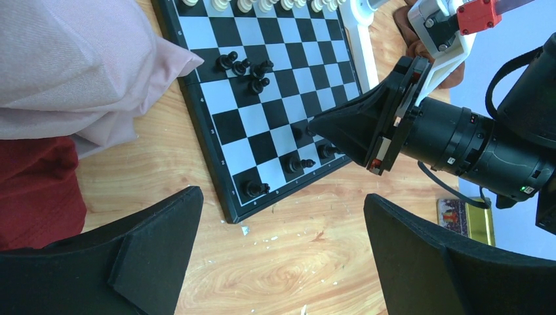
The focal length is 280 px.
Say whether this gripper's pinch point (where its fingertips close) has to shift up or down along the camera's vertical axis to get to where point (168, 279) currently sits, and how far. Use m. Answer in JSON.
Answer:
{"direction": "down", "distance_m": 0.027}

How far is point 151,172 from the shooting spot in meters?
0.25

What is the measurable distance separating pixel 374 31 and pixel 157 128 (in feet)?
1.43

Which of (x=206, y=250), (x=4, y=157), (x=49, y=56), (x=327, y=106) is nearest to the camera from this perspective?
(x=49, y=56)

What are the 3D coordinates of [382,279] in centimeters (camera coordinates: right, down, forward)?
(4.2, 5.0, 11.9)

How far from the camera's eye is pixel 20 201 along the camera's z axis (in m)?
0.17

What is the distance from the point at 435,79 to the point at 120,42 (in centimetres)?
21.4

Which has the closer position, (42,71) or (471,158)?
(42,71)

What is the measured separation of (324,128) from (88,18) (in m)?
0.23

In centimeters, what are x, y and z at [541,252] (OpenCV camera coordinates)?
(57.6, 20.6, 62.3)

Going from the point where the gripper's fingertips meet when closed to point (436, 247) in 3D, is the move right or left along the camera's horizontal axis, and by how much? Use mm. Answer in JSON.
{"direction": "right", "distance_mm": 44}

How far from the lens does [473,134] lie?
0.23 metres

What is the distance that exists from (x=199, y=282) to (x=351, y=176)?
26.2 cm

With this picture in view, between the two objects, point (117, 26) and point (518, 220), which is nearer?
point (117, 26)

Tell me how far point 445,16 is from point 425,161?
4.76 inches

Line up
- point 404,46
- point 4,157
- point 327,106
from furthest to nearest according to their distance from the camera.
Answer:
point 404,46
point 327,106
point 4,157

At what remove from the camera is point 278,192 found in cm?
32.0

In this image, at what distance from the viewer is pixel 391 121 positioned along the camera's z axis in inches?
9.54

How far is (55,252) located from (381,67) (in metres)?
0.55

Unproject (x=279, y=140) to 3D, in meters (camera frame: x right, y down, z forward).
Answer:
(-0.004, -0.023, 0.327)

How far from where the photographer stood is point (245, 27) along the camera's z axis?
12.35 inches

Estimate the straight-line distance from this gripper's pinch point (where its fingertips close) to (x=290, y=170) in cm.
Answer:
18.0

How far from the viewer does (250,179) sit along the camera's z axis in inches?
11.74

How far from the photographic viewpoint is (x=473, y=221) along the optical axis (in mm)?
687

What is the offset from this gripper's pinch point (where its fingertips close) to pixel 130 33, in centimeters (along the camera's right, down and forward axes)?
(-8.2, -8.8, 0.3)

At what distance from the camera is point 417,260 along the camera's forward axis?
0.292ft
